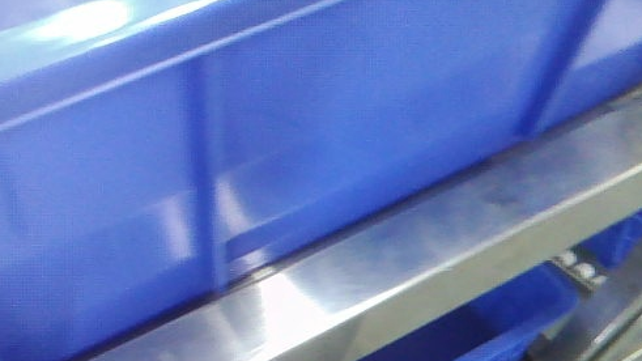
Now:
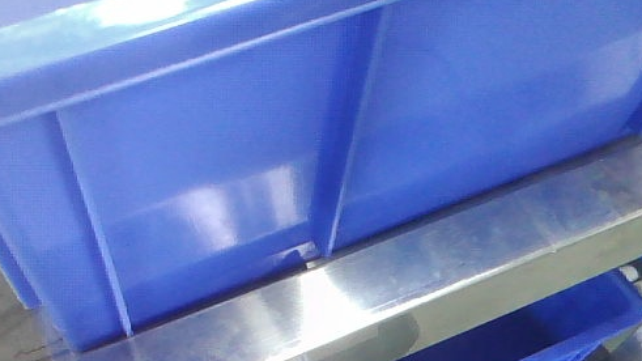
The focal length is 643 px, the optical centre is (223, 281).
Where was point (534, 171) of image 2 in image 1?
[426, 187]
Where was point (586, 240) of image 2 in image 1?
[478, 254]
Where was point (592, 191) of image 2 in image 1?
[482, 204]
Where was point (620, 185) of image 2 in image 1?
[509, 196]
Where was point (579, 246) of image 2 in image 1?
[473, 261]
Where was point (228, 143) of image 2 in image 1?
[80, 196]
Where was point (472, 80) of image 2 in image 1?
[337, 110]
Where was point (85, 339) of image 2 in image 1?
out of view
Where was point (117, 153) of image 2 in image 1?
out of view
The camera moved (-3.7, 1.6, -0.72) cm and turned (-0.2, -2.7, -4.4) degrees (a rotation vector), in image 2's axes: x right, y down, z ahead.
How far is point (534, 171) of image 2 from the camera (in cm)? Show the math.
Same point in image 1: (426, 187)
Lens distortion: small
With the camera's turn undone = (426, 187) rotated by (0.2, 2.7, 4.4) degrees = (467, 200)
Shift in x = 467 − 534 = -67 px
Pixels from centre = 467 − 223 = 244 px
Depth = (focal length × move right − pixels from centre × move ahead) / shift = (643 × (-3.7) − 244 × (-0.72)) / (-67) = (-2379.1 − (-175.68)) / (-67) = -2203.42 / (-67) = 32.9 cm
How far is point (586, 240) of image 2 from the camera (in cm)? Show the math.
Same point in image 1: (478, 254)
Lens distortion: small
With the camera's turn undone = (478, 254) rotated by (0.2, 2.7, 4.4) degrees = (515, 272)
Shift in x = 515 − 586 = -71 px
Pixels from centre = 515 − 223 = 292 px
Depth = (focal length × move right − pixels from centre × move ahead) / shift = (643 × (-3.7) − 292 × (-0.72)) / (-71) = (-2379.1 − (-210.24)) / (-71) = -2168.86 / (-71) = 30.5 cm
